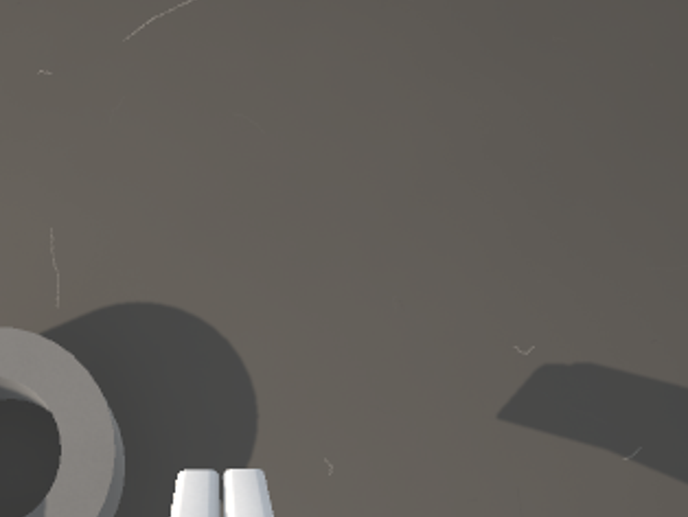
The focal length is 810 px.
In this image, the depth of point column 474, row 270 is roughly 20 centimeters.
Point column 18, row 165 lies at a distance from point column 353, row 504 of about 12 centimeters.
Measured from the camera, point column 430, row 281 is 20 centimeters away.
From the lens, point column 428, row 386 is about 19 centimeters away.
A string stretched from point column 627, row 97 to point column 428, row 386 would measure 11 centimeters.
